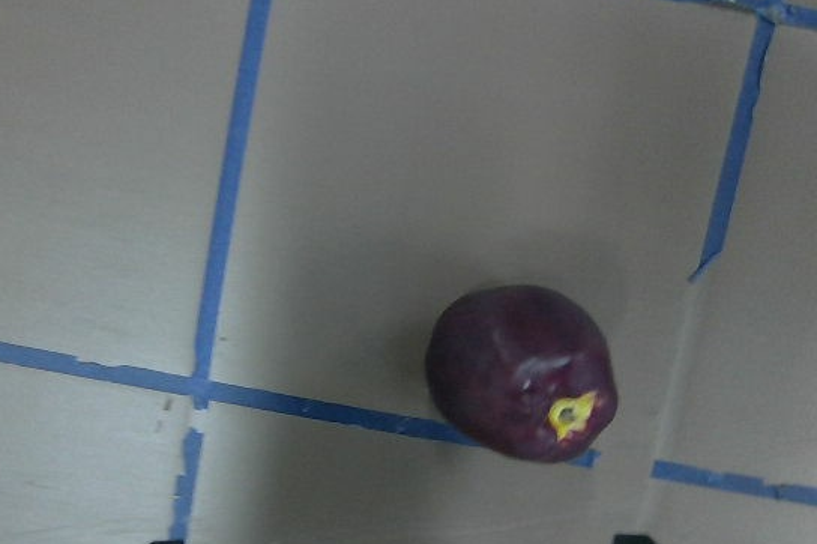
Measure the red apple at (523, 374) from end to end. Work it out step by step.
True span ≈ 7.8 cm
Edges: (432, 393), (608, 358)
Apparent span = √((608 − 432)² + (393 − 358)²) = 179 px
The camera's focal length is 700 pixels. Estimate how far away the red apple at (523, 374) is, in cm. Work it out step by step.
Depth = focal length × true span / apparent span = 700 × 7.8 / 179 = 30.5 cm
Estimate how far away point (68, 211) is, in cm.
34.4
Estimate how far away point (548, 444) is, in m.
0.292
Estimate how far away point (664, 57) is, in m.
0.340
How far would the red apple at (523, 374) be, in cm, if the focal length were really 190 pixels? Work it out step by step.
Depth = focal length × true span / apparent span = 190 × 7.8 / 179 = 8.3 cm
